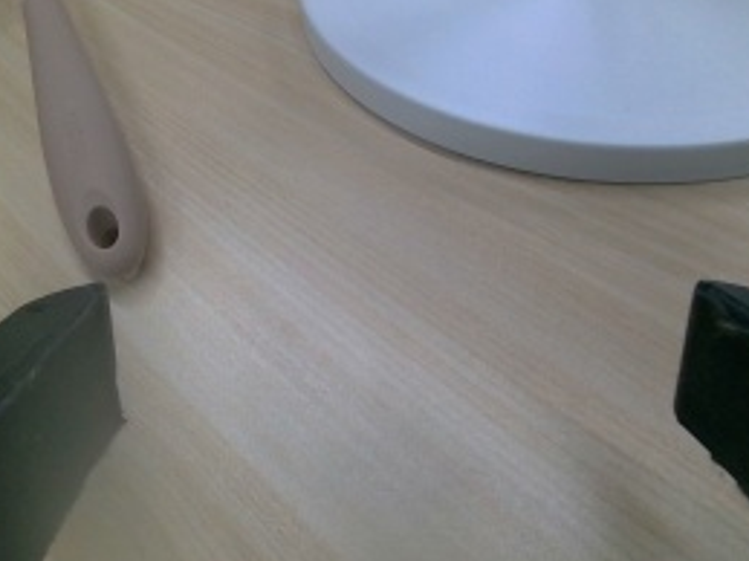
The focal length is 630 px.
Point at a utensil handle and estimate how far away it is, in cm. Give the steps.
Location: (96, 189)
Opposite edges: (44, 145), (118, 122)
Apparent size = sqrt((118 - 44)^2 + (145 - 122)^2) = 77 px
Real size ≈ 2.1 cm
Depth = focal length * real size / apparent size = 630 * 2.1 / 77 = 17.2 cm
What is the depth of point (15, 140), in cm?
19.8
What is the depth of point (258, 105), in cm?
19.1
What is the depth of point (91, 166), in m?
0.163
